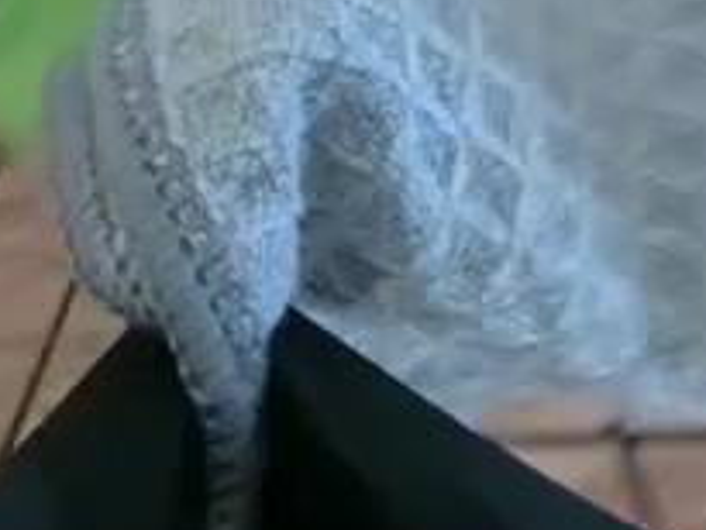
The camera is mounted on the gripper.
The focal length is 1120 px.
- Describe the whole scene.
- A pale, textured piece of fabric with a stitched edge is bunched up between two dark gripper fingers at the bottom of the view. Behind it is a brownish tiled surface, and a patch of bright green shows in the top left corner. The image is rather blurry.
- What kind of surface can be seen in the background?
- It is a brownish tiled surface with dark lines between the tiles.
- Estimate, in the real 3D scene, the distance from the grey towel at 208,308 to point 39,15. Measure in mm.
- 152 millimeters
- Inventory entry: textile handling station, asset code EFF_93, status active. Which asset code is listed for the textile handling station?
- The listed asset code is EFF_93.
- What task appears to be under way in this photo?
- The gripper seems to be grasping or handling a piece of fabric by its edge.
